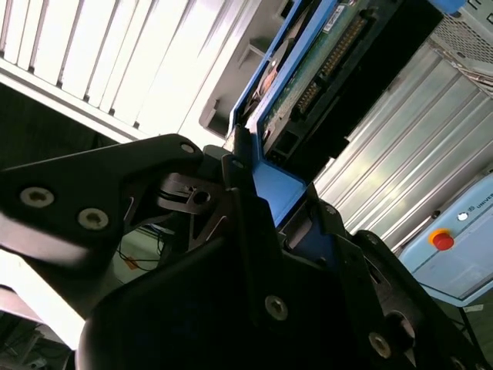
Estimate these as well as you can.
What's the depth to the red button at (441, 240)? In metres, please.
about 0.495 metres

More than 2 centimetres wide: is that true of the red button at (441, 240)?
yes

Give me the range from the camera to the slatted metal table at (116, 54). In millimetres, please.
about 414 millimetres

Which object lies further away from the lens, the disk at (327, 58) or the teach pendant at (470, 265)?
the teach pendant

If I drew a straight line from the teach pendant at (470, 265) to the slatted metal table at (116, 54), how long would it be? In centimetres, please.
about 69.6 centimetres

